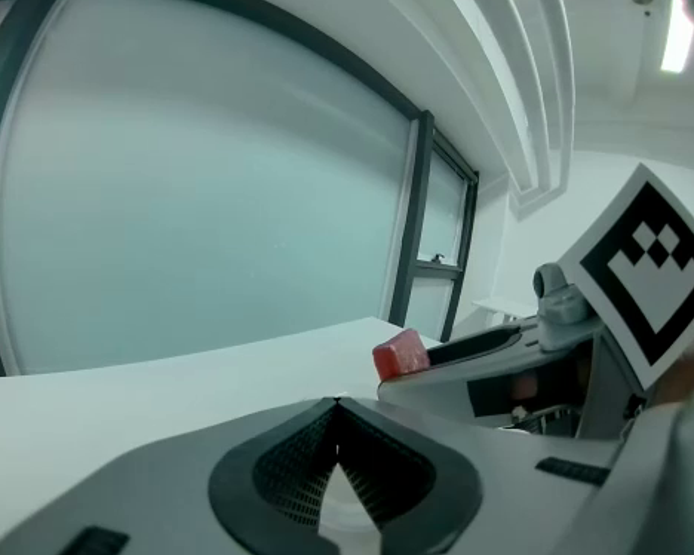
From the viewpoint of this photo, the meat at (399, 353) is 14 centimetres away.
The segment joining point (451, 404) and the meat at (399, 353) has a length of 5 centimetres.
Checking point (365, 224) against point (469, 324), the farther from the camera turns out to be point (469, 324).
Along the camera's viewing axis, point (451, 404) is 10 centimetres out.
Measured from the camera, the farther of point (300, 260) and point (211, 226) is point (300, 260).
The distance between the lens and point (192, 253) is 58 centimetres.
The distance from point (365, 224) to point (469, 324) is 135 centimetres.
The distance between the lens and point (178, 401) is 18 centimetres.
